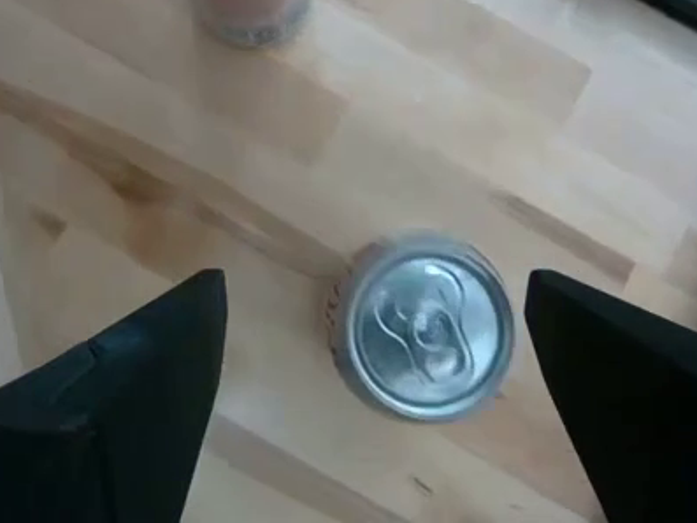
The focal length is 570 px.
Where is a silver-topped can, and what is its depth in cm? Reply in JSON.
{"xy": [427, 327], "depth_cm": 17.9}
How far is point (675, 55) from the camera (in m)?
0.329
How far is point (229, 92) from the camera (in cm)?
31.1
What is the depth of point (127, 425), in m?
0.066
